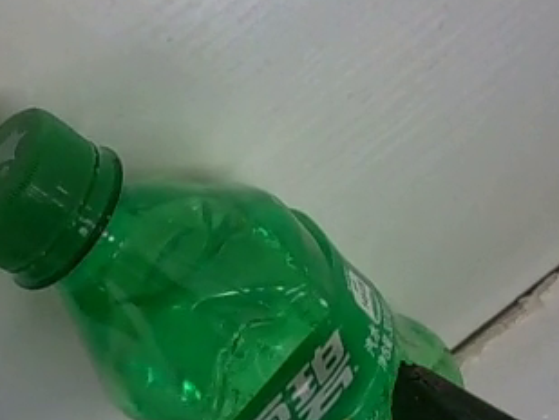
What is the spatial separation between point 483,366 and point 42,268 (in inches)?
8.02

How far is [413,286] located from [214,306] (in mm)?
116

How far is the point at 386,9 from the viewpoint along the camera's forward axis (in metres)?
0.184

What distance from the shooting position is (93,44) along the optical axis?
6.04 inches

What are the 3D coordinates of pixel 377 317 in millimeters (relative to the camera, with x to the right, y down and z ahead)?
(23, 26, 171)

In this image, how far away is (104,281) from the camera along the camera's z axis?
0.455ft

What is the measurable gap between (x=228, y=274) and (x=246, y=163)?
48 mm

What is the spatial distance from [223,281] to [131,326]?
0.021m

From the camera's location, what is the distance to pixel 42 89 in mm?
153

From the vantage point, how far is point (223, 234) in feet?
0.492

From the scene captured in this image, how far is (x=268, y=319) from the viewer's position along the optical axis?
14.9 cm

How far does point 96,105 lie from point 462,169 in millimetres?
118

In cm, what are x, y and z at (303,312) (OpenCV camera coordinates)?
(0.5, 2.2, 15.2)

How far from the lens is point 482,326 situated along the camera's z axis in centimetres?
27.7

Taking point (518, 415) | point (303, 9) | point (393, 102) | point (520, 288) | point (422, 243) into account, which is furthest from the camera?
point (518, 415)

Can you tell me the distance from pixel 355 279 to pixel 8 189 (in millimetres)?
84

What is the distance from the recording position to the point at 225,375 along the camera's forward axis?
0.147 m

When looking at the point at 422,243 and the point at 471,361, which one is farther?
the point at 471,361

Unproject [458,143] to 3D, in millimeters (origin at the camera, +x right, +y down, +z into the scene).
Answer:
(53, -19, 220)

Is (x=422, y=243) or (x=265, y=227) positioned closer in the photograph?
(x=265, y=227)

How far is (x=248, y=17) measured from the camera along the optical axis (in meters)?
0.168

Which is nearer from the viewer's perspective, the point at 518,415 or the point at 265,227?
the point at 265,227

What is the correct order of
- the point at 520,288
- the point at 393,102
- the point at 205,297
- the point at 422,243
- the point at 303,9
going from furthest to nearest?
1. the point at 520,288
2. the point at 422,243
3. the point at 393,102
4. the point at 303,9
5. the point at 205,297
